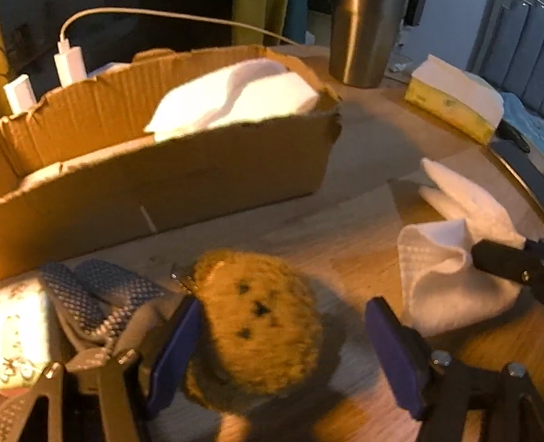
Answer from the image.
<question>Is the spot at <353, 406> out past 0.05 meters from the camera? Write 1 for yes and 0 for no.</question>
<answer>1</answer>
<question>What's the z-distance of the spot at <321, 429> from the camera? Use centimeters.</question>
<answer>roughly 10 centimeters</answer>
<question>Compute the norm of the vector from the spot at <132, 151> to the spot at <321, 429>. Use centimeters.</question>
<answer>roughly 15 centimeters</answer>
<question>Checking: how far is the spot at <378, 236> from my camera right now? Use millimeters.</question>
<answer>roughly 168 millimeters</answer>
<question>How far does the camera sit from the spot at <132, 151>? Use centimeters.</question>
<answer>roughly 10 centimeters</answer>
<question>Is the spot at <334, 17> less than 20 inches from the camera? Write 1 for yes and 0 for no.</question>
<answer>1</answer>
